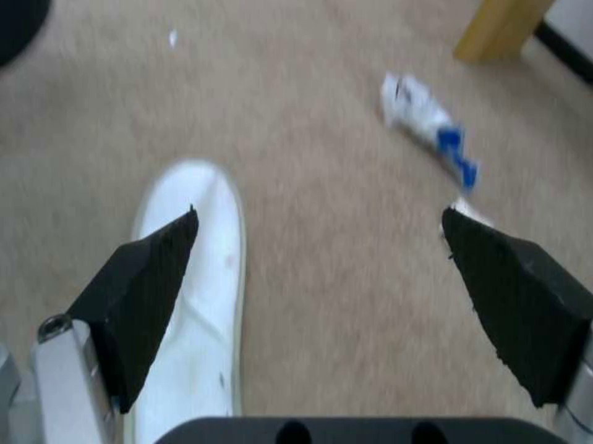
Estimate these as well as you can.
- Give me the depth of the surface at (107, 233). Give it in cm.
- 30.1 cm.
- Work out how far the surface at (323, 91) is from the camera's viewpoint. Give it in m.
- 0.523 m.
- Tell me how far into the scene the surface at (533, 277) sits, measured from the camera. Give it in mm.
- 81 mm.
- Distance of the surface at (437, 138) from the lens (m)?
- 0.515 m.
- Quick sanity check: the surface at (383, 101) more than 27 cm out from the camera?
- Yes.
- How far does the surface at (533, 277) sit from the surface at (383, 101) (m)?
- 0.486 m.
